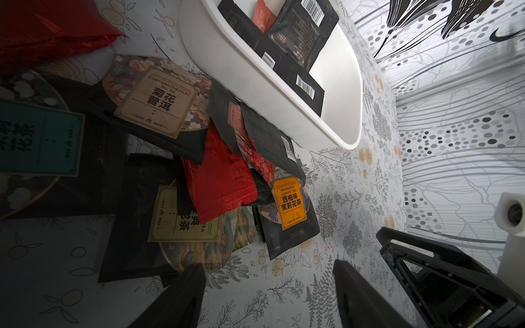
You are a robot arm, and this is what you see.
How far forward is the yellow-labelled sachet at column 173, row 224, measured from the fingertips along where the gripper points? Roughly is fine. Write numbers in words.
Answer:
forty-one millimetres
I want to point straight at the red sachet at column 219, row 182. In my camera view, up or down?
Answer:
up
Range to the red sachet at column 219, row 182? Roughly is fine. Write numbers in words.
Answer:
one hundred thirty-nine millimetres
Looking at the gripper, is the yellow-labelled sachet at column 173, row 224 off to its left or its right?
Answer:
left
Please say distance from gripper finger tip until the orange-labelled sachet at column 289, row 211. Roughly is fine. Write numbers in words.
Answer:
one hundred nine millimetres
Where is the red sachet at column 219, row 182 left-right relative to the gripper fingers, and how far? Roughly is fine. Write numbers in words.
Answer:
left thirty-four millimetres
